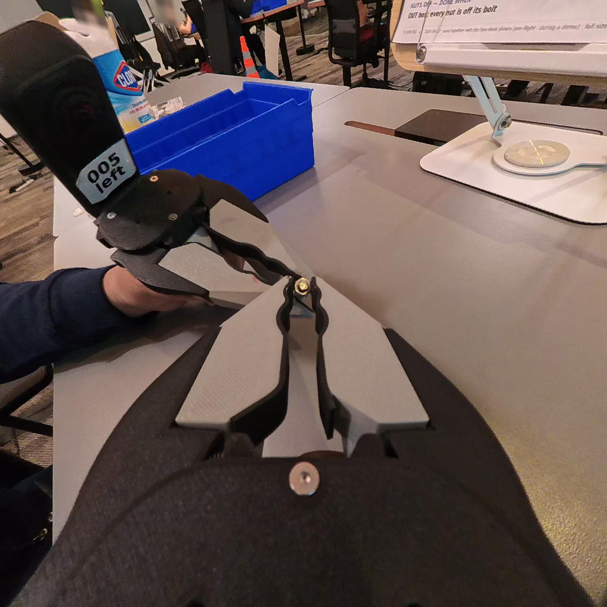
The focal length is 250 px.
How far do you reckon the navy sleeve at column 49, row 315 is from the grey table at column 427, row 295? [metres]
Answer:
0.367
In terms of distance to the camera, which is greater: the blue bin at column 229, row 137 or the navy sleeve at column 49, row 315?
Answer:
blue bin
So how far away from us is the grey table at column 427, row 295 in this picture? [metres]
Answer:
0.234
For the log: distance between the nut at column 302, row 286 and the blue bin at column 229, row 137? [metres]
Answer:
0.285
